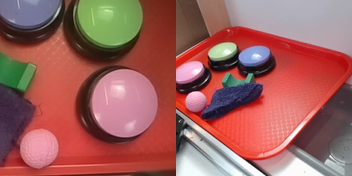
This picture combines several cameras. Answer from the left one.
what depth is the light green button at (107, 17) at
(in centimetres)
28.4

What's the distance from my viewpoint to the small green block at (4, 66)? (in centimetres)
26.9

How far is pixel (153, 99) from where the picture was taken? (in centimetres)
28.3

